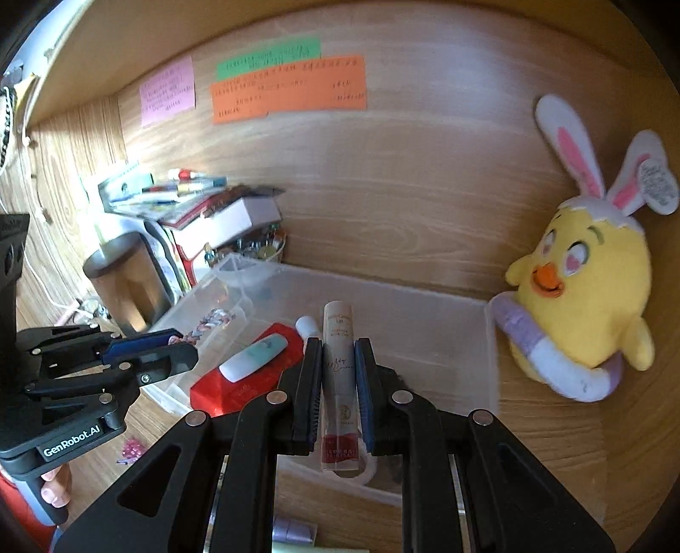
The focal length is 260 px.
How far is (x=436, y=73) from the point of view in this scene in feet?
0.59

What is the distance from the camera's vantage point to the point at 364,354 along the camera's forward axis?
107 mm

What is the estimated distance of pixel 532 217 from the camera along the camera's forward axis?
228 mm

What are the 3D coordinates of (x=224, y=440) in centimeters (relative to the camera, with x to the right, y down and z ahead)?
(-3.3, 4.8, 6.4)

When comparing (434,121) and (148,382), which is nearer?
(148,382)

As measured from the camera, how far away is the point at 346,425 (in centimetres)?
9.5

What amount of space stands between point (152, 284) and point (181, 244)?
61mm

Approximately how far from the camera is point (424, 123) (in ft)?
0.71

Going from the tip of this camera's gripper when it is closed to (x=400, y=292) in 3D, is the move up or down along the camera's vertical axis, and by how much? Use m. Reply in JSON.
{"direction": "up", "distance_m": 0.029}

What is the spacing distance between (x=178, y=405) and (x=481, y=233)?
326 mm

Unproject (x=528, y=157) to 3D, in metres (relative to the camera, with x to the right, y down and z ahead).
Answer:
(0.199, -0.129, 0.194)

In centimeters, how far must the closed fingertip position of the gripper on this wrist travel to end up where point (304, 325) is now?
12.2

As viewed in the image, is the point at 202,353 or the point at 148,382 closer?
the point at 148,382

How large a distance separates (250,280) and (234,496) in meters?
0.24

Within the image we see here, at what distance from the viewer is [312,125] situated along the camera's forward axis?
0.25 meters

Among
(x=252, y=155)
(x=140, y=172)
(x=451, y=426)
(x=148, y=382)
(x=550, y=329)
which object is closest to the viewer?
(x=451, y=426)

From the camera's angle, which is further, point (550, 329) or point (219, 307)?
point (219, 307)

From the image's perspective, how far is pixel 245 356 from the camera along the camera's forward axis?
0.21 meters

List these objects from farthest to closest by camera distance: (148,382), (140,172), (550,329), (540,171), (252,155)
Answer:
(140,172)
(252,155)
(540,171)
(550,329)
(148,382)

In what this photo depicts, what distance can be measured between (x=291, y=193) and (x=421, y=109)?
0.19 metres

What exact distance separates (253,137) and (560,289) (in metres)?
0.36

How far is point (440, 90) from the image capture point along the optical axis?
0.19 metres

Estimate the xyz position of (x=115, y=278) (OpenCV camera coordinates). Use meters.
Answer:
(-0.233, -0.004, 0.206)

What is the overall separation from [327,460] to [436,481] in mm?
55

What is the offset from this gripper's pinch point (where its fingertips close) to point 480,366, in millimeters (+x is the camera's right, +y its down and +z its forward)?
(106, 25, 37)

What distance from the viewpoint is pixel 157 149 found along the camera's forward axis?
0.33m

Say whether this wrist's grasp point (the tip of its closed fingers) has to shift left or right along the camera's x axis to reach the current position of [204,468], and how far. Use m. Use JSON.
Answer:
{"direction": "left", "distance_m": 0.037}
